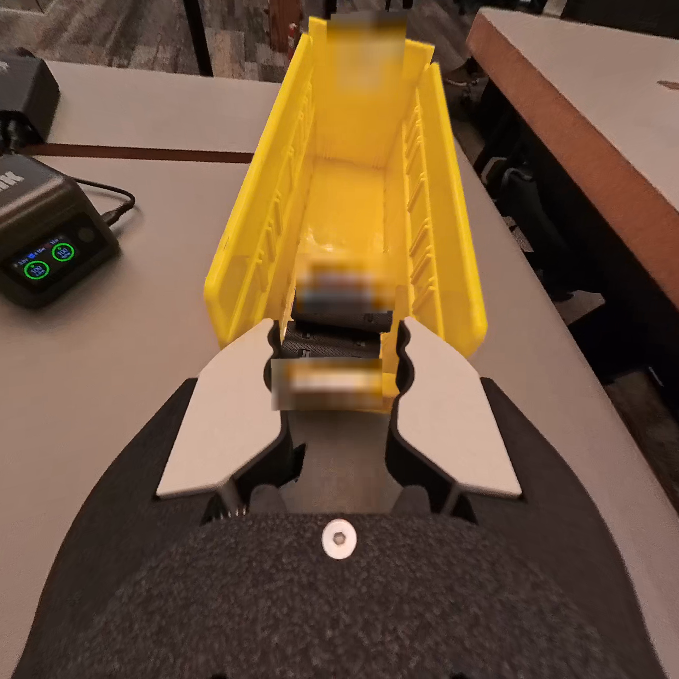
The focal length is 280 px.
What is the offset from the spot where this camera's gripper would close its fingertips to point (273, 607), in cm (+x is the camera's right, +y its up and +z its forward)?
(-1.0, -4.8, -10.2)

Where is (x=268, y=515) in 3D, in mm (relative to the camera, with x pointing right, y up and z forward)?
(-13, -32, 52)

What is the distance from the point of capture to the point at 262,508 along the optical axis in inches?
2.24

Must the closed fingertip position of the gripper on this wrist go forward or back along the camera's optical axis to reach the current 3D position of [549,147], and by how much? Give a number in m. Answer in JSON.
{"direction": "forward", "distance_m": 0.117}

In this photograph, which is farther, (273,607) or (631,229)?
(631,229)

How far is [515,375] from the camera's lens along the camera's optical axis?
22.2 cm

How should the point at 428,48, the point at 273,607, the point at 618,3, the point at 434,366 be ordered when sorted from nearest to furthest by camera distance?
the point at 273,607
the point at 434,366
the point at 428,48
the point at 618,3

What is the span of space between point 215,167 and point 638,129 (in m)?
0.374

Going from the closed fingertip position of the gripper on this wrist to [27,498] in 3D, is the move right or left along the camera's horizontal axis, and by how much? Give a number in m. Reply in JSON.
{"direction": "left", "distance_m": 0.162}

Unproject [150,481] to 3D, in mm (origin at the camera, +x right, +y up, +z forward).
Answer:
(-41, -31, 62)

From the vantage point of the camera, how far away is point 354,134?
0.291 meters

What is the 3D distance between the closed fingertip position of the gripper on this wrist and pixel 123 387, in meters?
0.146

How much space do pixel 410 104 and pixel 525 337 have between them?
0.233 metres

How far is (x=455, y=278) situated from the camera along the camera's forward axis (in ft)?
0.436

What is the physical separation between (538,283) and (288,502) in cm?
28.6

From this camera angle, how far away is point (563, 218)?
0.283m

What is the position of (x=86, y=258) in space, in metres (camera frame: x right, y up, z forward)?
(-0.178, 0.057, 0.201)

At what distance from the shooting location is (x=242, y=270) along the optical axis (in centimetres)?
12.3

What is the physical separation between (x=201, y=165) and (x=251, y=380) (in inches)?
11.47

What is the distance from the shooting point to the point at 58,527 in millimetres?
144

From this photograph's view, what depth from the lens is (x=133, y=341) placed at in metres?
0.194

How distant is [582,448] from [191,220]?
35.5cm

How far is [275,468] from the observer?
7.2cm

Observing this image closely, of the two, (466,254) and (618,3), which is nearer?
(466,254)

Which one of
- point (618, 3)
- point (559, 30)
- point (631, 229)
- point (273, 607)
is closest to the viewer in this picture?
point (273, 607)

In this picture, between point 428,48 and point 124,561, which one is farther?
point 428,48

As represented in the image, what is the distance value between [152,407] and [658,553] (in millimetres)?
325
